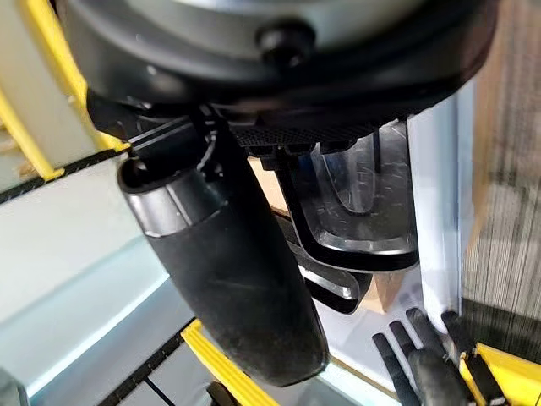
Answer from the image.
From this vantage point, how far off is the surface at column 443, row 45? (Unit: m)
0.045 m
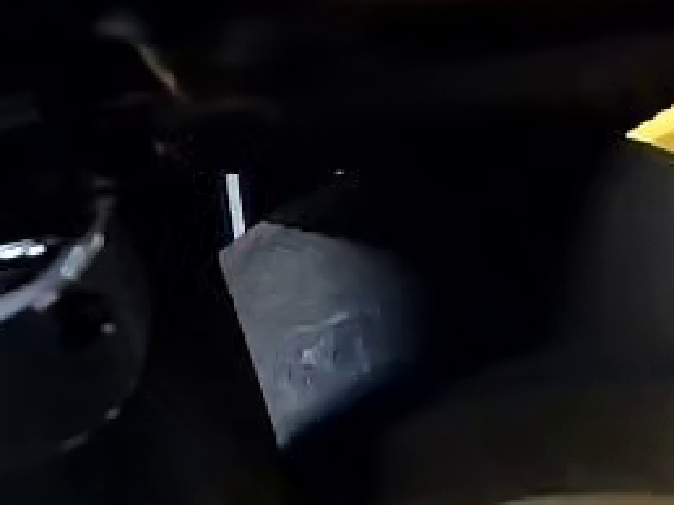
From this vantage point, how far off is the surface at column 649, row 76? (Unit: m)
0.064 m
